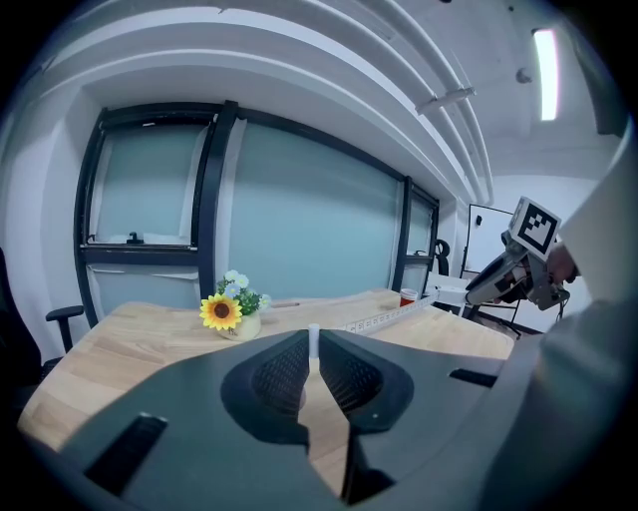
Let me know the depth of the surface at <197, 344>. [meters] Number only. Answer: 0.291
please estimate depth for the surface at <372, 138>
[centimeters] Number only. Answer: 84.3
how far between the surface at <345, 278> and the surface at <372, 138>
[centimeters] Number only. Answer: 108.3
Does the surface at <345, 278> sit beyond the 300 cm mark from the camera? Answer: no
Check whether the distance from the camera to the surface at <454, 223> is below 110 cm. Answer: no
